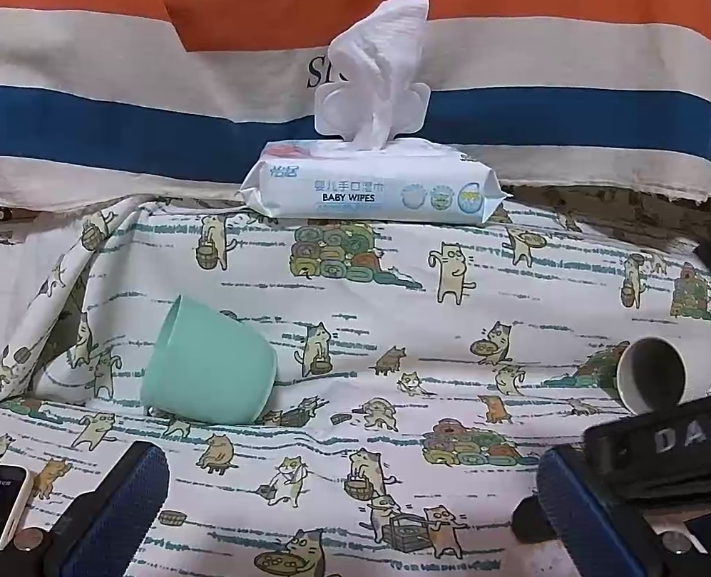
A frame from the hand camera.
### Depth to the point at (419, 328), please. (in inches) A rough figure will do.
15 inches

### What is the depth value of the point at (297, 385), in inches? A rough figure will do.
15 inches

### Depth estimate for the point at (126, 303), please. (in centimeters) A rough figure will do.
35 centimeters

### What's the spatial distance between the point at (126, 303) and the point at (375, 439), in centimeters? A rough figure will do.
24 centimeters

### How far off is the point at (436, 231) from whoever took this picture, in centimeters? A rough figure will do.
37 centimeters

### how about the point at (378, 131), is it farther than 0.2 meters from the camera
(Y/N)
Y

